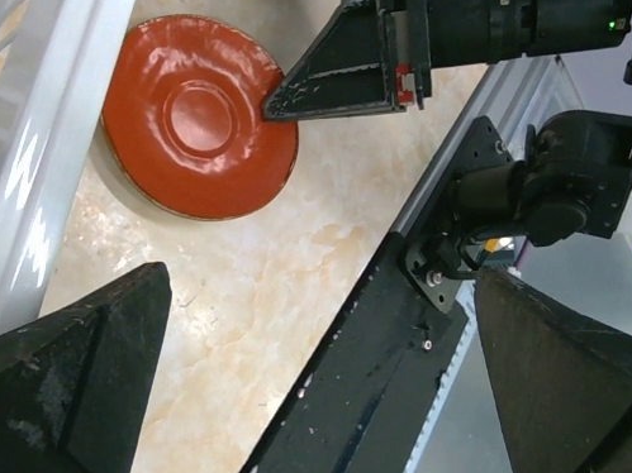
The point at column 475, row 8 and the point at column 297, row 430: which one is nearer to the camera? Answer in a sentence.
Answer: Weighing the point at column 475, row 8 against the point at column 297, row 430 for camera distance, the nearer is the point at column 475, row 8.
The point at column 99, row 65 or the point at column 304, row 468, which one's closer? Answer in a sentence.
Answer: Weighing the point at column 304, row 468 against the point at column 99, row 65 for camera distance, the nearer is the point at column 99, row 65.
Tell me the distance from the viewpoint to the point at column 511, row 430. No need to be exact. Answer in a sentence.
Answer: Along the camera's viewing axis, the point at column 511, row 430 is 5 in out.
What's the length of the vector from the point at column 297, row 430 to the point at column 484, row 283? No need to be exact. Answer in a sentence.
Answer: The 3D distance between the point at column 297, row 430 and the point at column 484, row 283 comes to 10 in.
